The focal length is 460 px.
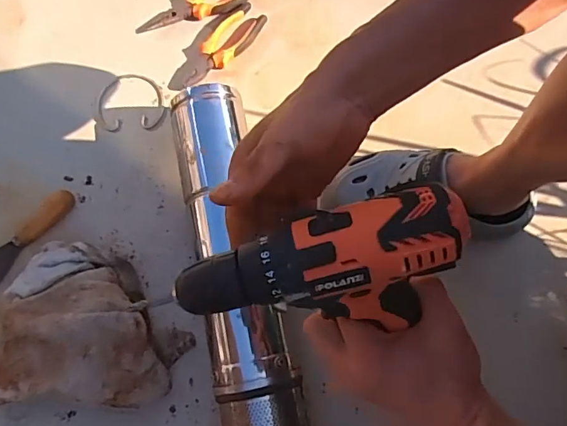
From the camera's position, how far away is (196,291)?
296mm

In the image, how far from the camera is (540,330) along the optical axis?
22.79 inches

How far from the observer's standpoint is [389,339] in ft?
1.064

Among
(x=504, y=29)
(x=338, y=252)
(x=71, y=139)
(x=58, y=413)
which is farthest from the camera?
(x=71, y=139)

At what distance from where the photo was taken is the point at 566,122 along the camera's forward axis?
1.085 feet

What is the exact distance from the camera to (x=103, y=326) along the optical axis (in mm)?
489

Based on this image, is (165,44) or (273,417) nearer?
(273,417)

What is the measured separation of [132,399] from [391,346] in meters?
0.308

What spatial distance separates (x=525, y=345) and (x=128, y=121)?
0.586m

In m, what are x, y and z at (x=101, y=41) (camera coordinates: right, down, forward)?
(-0.255, -0.240, 0.638)

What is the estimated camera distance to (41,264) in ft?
1.728

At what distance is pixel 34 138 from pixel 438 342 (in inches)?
21.57

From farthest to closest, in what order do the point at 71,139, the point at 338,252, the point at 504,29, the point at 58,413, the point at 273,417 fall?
the point at 71,139, the point at 58,413, the point at 273,417, the point at 504,29, the point at 338,252

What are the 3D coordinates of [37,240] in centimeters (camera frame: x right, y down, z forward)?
(-30.0, 3.4, 56.1)

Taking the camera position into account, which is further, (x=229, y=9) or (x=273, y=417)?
(x=229, y=9)

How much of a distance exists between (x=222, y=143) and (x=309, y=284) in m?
0.286

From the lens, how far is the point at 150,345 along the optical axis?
0.504 m

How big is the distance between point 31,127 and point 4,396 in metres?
0.328

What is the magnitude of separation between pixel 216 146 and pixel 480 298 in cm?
37.7

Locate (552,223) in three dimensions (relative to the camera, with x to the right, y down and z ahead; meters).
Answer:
(0.346, 0.014, 0.607)

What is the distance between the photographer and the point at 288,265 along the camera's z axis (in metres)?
0.276

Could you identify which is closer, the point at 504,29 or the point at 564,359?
the point at 504,29

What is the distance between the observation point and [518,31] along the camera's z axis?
13.16 inches
